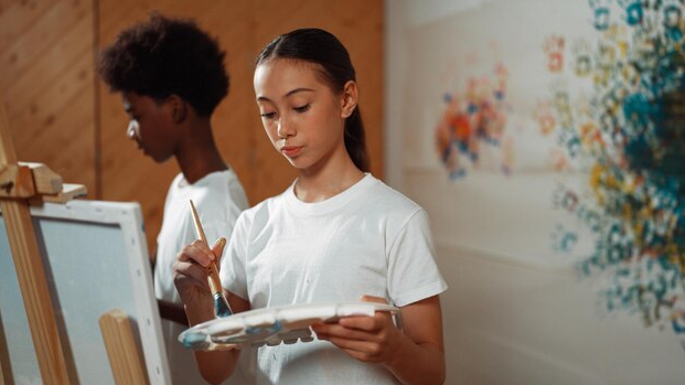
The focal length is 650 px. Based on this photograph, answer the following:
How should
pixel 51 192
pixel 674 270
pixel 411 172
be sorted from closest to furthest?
pixel 51 192, pixel 674 270, pixel 411 172

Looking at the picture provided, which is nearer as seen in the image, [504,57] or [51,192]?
[51,192]

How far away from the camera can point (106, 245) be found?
814mm

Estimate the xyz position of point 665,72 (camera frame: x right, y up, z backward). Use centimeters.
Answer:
(97, 36, -195)

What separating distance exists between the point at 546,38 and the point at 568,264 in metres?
0.87

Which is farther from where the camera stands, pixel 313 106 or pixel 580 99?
pixel 580 99

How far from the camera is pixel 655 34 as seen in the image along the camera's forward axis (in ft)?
6.50

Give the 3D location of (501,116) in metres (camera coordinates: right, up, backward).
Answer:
(0.69, 0.33, -2.85)

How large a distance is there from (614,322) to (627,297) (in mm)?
108

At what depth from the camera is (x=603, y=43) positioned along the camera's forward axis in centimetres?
221

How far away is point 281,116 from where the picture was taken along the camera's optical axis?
0.91 m

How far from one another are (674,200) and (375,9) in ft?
7.11

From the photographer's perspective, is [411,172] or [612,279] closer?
[612,279]

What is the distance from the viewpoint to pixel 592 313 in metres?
2.28

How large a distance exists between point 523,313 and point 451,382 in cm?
48

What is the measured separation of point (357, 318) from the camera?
0.75m

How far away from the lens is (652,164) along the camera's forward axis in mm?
2018

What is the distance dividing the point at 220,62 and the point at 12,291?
735mm

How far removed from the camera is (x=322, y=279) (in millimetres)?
931

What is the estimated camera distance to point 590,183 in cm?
229

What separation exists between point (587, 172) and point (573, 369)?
0.71m

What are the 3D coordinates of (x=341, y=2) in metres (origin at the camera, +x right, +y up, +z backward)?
(-0.01, 1.03, -3.53)

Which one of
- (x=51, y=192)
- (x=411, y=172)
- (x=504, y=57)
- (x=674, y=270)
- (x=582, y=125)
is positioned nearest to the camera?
(x=51, y=192)
